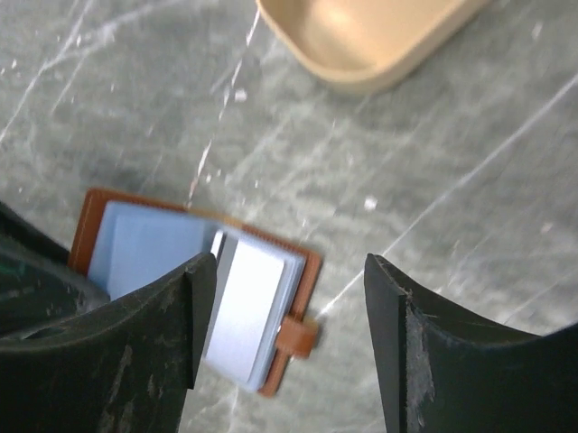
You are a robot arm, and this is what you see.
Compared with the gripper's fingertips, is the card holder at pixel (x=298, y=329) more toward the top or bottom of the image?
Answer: bottom
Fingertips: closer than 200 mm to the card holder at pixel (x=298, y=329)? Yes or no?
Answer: yes
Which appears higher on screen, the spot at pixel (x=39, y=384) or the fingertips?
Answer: the fingertips
